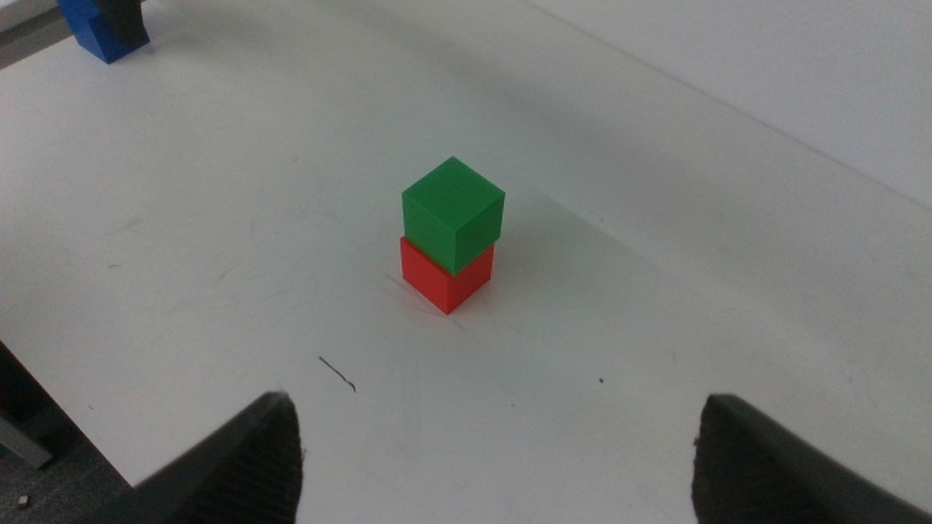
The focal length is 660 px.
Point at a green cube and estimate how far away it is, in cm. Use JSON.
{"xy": [452, 203], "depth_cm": 43.5}
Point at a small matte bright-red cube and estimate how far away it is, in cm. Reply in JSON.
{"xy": [444, 288], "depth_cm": 48.4}
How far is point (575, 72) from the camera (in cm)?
66.5
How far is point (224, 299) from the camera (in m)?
0.507
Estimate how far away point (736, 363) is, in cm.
49.3
